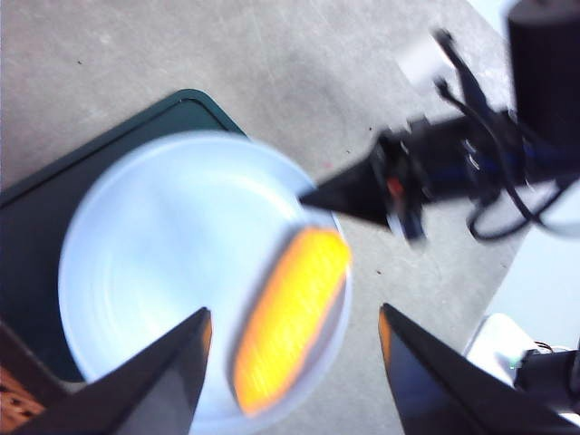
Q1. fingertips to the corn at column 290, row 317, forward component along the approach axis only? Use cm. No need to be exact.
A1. 16

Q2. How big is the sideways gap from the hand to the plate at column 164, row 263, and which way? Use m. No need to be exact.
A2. left: 0.10

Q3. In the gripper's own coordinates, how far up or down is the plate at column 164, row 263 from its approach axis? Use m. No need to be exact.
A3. down: 0.07

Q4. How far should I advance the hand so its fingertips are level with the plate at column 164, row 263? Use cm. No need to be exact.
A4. 18

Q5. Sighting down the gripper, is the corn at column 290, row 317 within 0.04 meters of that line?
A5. no

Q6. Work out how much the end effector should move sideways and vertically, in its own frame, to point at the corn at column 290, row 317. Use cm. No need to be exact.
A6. left: 1 / down: 11

